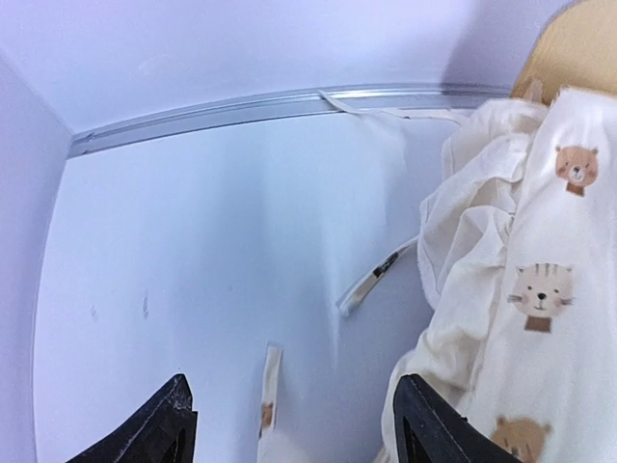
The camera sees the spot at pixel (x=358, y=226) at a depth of 283 mm.
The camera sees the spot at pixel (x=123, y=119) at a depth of 375 mm.
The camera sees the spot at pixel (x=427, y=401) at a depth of 73 mm.
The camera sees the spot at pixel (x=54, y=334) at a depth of 269 mm.
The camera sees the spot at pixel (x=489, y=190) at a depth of 163 mm.
